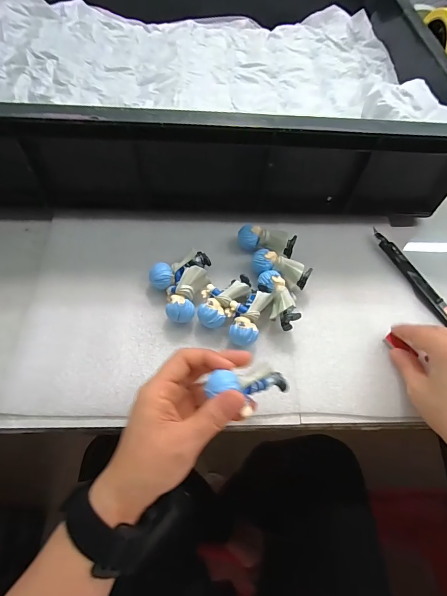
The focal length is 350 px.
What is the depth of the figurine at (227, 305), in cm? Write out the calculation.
Endpoints: (201, 292), (251, 292)
Actual size: about 5.0 cm
Size in the image = 251 - 201 = 50 px
Depth = focal length * actual size / size in the image = 350 * 5.0 / 50 = 35.0 cm
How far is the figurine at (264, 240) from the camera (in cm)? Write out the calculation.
Endpoints: (237, 235), (293, 248)
Actual size: about 6.3 cm
Size in the image = sqrt((293 - 237)^2 + (248 - 235)^2) = 57 px
Depth = focal length * actual size / size in the image = 350 * 6.3 / 57 = 38.7 cm
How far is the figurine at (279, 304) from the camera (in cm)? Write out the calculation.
Endpoints: (266, 271), (291, 329)
Actual size: about 6.4 cm
Size in the image = sqrt((291 - 266)^2 + (329 - 271)^2) = 63 px
Depth = focal length * actual size / size in the image = 350 * 6.4 / 63 = 35.6 cm
